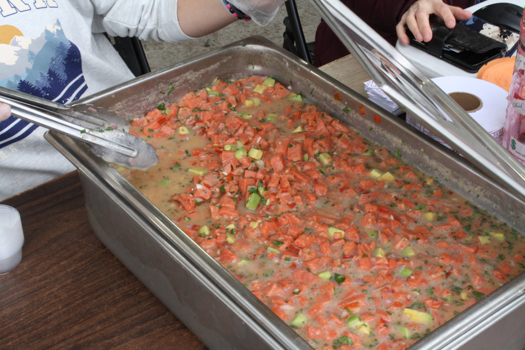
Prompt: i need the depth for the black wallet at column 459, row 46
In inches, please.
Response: Roughly 49.3 inches

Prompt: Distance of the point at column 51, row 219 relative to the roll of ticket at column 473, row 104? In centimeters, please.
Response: Roughly 67.7 centimeters

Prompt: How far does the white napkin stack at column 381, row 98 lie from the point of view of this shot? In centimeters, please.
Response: Roughly 118.7 centimeters

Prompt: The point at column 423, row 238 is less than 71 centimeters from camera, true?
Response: Nope

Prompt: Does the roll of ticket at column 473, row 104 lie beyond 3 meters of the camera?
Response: Nope

